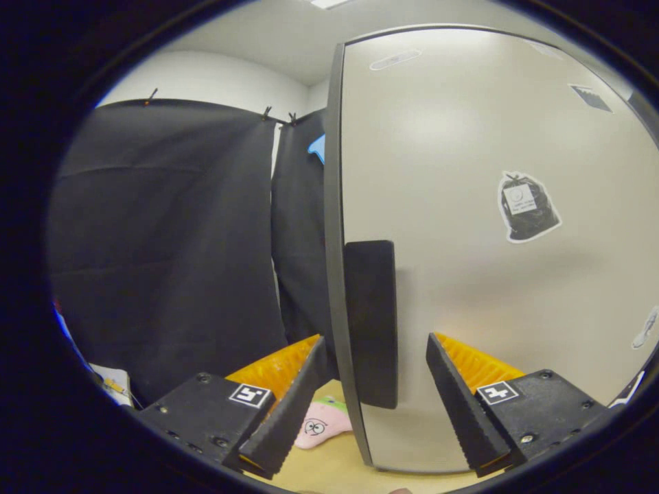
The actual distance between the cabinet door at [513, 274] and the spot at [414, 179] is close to 10.9 centimetres.
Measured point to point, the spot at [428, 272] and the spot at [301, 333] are 95.3 centimetres apart.
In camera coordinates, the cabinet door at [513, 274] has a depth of 11.1 centimetres.
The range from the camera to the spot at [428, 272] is 14.6 centimetres.
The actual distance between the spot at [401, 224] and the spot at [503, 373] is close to 13.1 centimetres.
